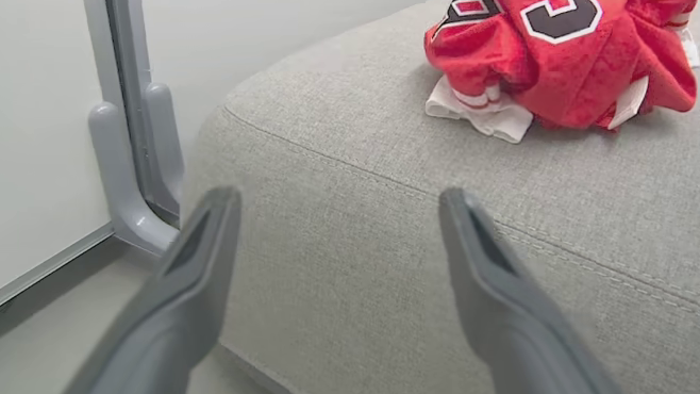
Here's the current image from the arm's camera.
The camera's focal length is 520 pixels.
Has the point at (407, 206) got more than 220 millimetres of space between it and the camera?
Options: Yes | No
Yes
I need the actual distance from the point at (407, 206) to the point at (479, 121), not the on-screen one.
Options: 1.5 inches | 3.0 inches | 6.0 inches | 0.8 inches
3.0 inches
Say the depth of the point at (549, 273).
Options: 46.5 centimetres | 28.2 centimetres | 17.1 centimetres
28.2 centimetres
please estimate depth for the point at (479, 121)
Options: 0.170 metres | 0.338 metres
0.338 metres
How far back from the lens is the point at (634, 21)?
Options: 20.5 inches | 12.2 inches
12.2 inches
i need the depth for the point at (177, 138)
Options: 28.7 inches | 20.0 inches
28.7 inches
